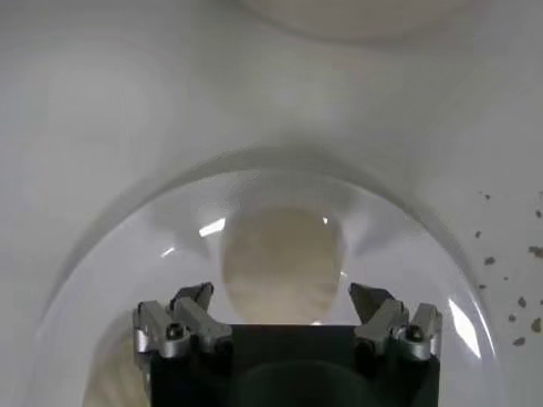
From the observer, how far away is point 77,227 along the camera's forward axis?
259mm

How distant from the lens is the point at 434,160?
0.944 feet

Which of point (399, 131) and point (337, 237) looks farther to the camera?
point (399, 131)

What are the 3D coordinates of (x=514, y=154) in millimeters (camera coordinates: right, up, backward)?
(197, 40, -294)

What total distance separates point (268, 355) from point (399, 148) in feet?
0.664

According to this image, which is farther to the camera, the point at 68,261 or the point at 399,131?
the point at 399,131

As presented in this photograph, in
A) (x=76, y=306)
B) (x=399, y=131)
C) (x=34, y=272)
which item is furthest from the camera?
(x=399, y=131)

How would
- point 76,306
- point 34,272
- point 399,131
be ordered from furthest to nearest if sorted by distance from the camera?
1. point 399,131
2. point 34,272
3. point 76,306

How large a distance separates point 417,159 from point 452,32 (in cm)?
11.3

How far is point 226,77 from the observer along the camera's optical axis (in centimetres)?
27.9

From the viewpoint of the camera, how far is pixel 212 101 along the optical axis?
0.906 feet

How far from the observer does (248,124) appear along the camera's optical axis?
0.277 metres

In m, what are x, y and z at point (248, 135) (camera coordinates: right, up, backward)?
(-0.018, 0.052, -0.276)

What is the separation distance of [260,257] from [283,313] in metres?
0.044

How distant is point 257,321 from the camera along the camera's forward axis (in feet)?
0.846

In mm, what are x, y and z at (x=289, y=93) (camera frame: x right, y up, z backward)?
(14, 85, -282)

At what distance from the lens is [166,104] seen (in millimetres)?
273

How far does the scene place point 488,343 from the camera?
26.6 centimetres

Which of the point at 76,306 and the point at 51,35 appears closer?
the point at 76,306

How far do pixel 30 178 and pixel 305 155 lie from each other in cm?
20.4

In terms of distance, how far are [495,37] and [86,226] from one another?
1.178 ft

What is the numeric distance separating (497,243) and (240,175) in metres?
0.209

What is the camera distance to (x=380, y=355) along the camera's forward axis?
0.495ft
